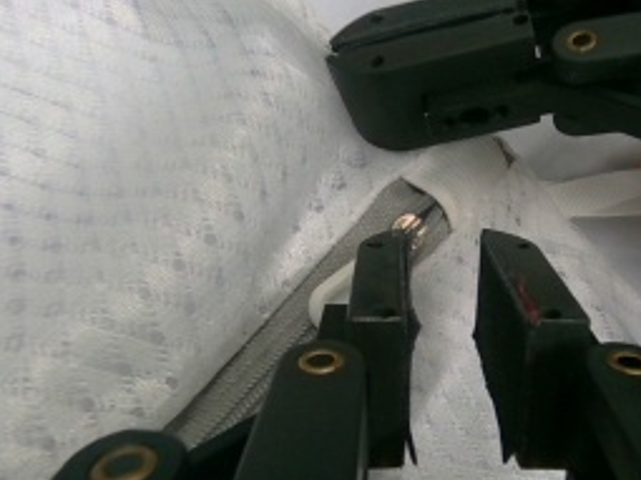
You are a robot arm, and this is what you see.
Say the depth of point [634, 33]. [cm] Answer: 9 centimeters
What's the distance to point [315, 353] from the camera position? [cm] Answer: 7 centimeters
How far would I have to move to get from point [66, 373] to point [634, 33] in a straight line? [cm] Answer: 11 centimeters
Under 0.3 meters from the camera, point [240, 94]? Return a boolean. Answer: true
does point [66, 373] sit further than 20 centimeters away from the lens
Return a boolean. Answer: false
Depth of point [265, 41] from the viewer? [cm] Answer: 13 centimeters
